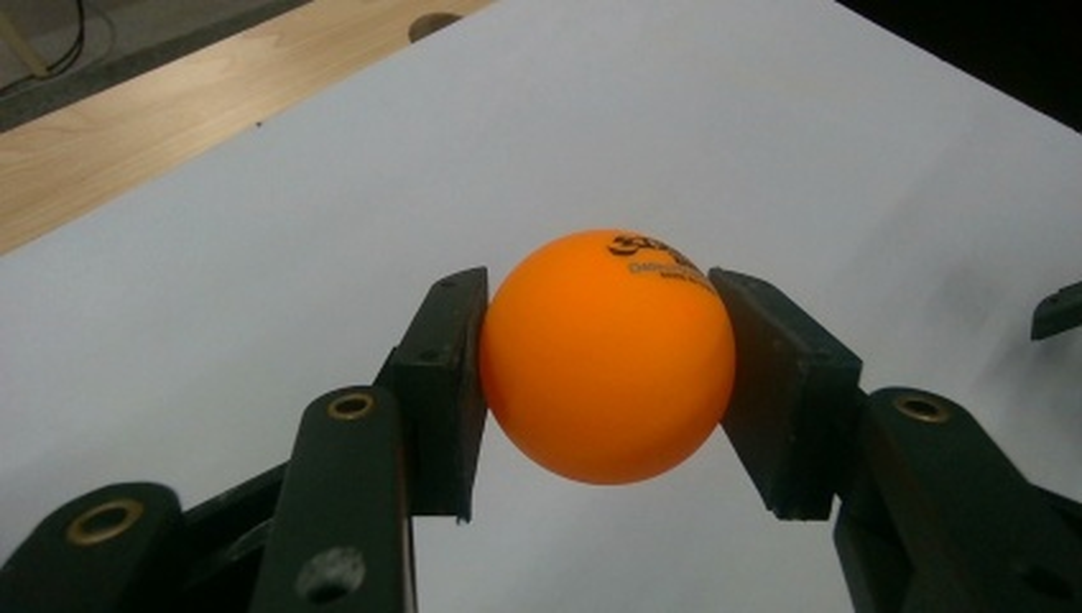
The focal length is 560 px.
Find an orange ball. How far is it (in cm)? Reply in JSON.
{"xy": [606, 330], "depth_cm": 8.2}
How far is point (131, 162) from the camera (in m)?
0.313
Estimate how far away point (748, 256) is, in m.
0.299
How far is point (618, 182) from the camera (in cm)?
31.5
